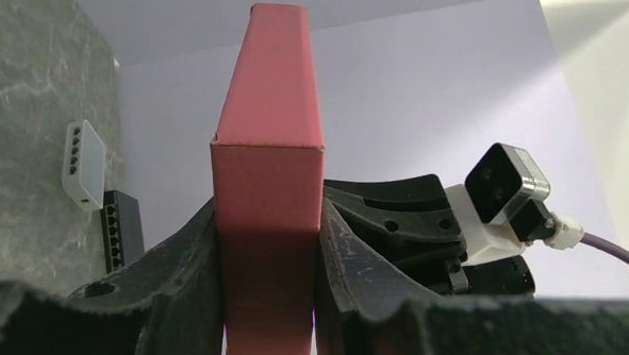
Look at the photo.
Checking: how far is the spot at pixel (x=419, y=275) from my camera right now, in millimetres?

about 287 mm

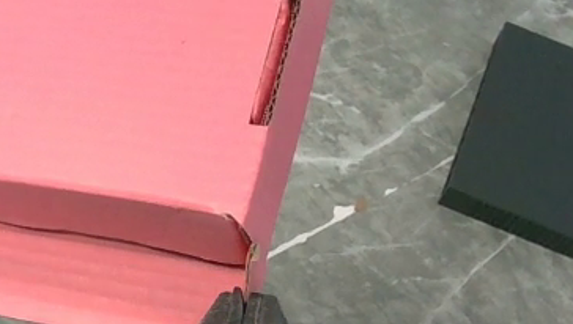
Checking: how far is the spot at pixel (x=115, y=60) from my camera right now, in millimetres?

about 155 mm

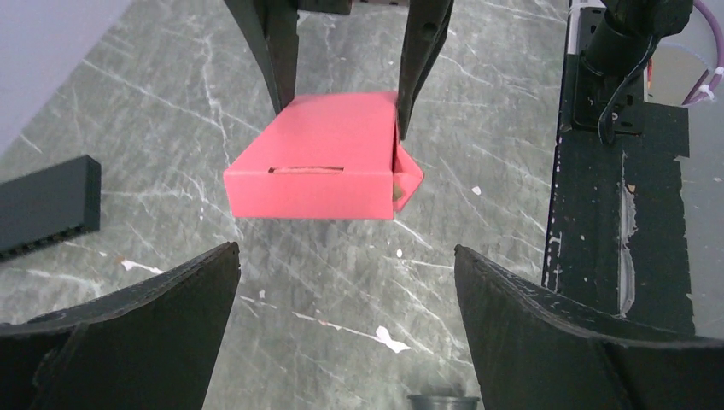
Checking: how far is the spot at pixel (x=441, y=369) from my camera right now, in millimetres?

about 316 mm

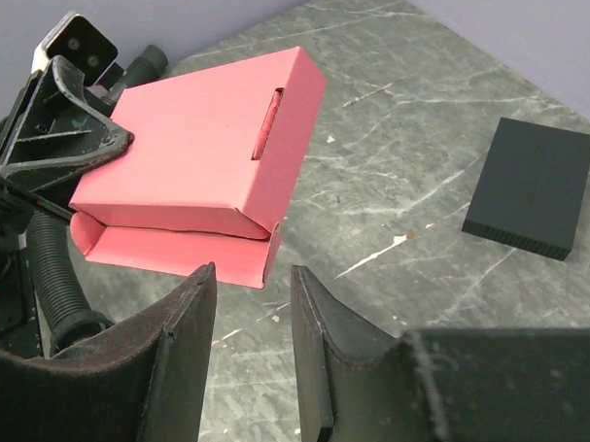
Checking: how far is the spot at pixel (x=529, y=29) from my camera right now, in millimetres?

about 555 mm

